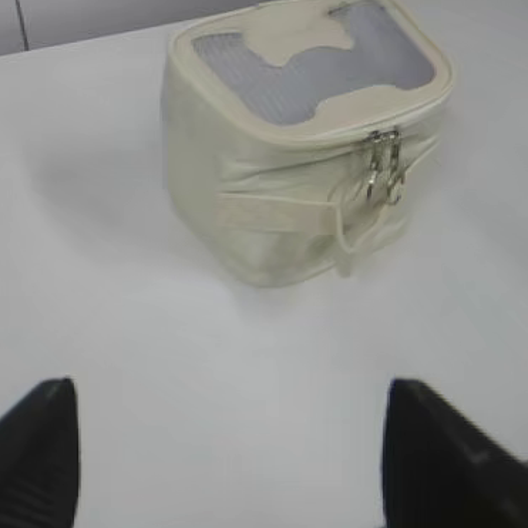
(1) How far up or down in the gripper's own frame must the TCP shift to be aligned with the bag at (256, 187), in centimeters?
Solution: Down: 5.4 cm.
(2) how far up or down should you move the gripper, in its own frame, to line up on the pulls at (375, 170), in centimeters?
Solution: Down: 4.9 cm.
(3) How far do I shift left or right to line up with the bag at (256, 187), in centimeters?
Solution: Right: 2.2 cm.
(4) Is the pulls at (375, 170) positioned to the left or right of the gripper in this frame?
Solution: Right.
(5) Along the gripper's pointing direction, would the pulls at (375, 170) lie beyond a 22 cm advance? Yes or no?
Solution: Yes.
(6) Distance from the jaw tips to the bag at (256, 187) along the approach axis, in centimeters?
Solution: 31.1 cm.
